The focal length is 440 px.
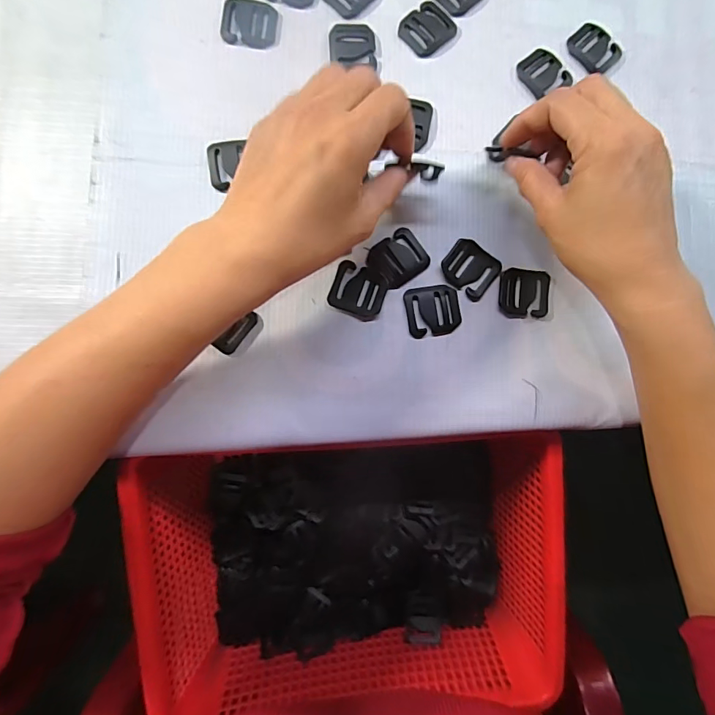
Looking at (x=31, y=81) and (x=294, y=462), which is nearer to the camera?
(x=31, y=81)

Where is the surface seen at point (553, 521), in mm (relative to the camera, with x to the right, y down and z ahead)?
(145, 119, 322)

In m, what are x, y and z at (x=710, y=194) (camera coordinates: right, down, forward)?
(0.249, -0.116, 0.284)

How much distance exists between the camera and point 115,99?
28.7 centimetres

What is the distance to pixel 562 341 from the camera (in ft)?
0.918

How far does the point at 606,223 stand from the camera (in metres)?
0.201

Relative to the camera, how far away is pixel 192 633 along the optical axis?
37.9 cm

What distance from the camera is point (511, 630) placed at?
39.8cm

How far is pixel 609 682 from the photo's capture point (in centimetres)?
41.9

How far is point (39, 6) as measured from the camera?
0.941 ft

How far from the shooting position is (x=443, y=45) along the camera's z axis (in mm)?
285

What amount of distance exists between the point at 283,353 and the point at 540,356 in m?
0.166

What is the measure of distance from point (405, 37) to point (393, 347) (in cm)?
21.3

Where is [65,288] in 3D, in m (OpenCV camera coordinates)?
(-0.180, -0.044, 0.284)

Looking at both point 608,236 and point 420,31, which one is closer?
point 608,236

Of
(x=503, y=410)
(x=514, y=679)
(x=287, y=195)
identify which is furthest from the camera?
(x=514, y=679)

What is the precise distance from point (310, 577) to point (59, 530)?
0.718 ft

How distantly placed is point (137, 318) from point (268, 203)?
75 mm

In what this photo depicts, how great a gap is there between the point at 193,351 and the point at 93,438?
0.200 ft

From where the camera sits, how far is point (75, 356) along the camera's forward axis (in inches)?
7.64

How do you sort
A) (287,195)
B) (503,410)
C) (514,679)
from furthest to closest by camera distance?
(514,679) → (503,410) → (287,195)

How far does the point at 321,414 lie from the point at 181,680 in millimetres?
246
